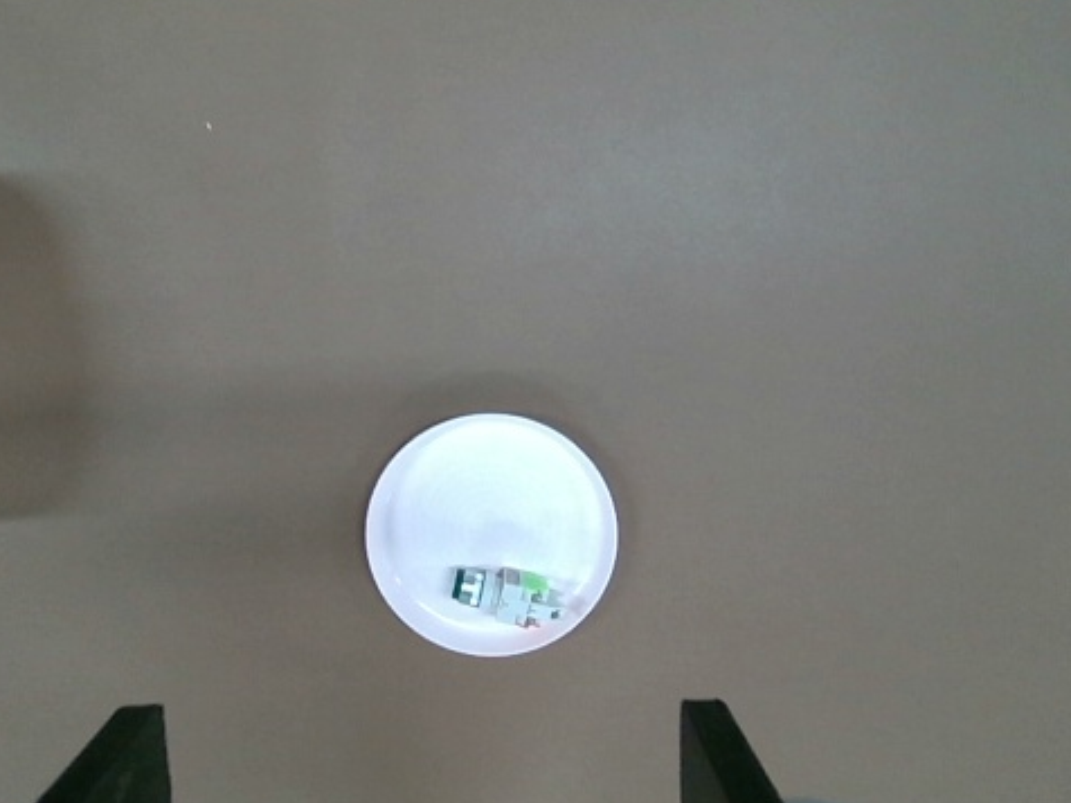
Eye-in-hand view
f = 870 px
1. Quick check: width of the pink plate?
It's about 186 mm across.
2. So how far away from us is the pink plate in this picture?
It's roughly 649 mm from the lens.
